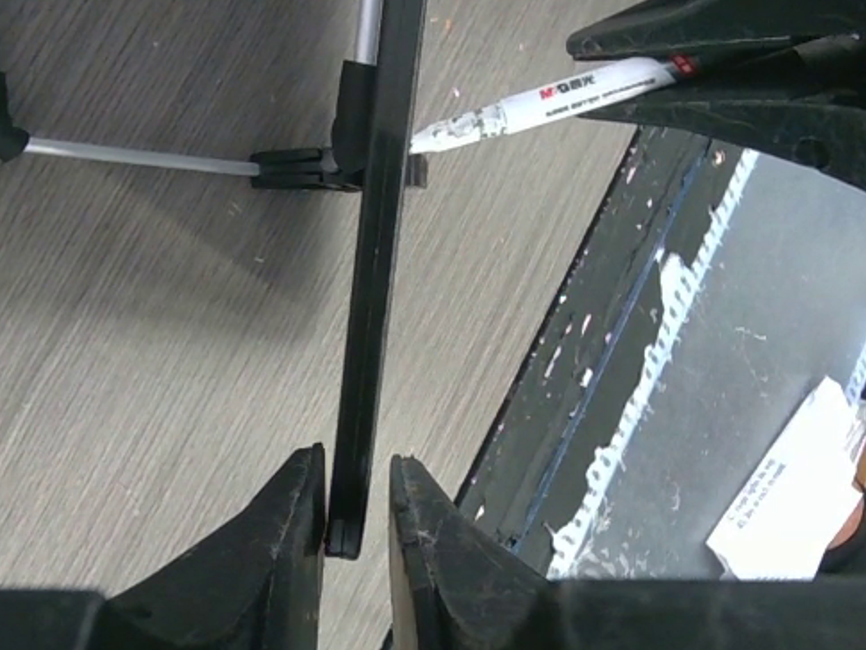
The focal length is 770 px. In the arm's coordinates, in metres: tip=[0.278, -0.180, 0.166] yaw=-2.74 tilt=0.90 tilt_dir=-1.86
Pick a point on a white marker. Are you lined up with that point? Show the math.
White marker: at (625, 79)
Going straight down, the gripper lands at: (81, 347)
Gap right in the image ~ 0.109 m
Gap up in the image ~ 0.082 m
Image right, in the arm's axes = (cos(yaw), sin(yaw)) = (cos(-2.74), sin(-2.74)) = (-0.920, -0.391)
Image up, in the arm's axes = (-sin(yaw), cos(yaw)) = (0.391, -0.920)
Move = gap right * image right + gap up * image up = 0.109 * (-0.920, -0.391) + 0.082 * (0.391, -0.920) = (-0.068, -0.118) m
New position = tip + move = (0.278, -0.180) + (-0.068, -0.118) = (0.210, -0.298) m
Length of the move = sqrt((-0.068)**2 + (-0.118)**2) = 0.136 m
Lined up (within 0.02 m)? 0.136 >= 0.02, so no
